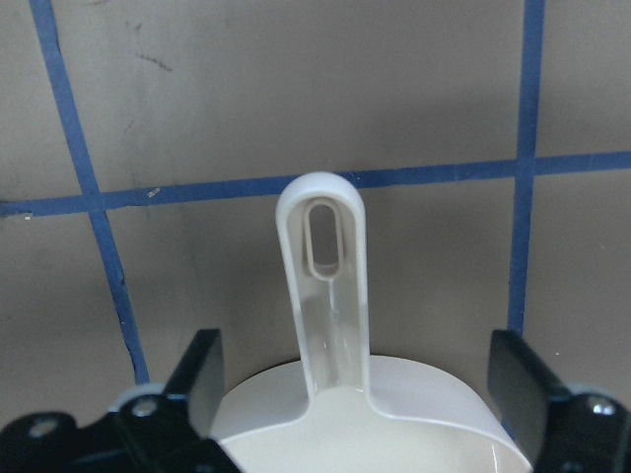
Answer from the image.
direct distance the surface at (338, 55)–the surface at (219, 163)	0.084 metres
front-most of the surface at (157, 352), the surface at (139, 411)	The surface at (139, 411)
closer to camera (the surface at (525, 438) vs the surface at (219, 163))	The surface at (525, 438)
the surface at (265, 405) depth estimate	0.247 metres
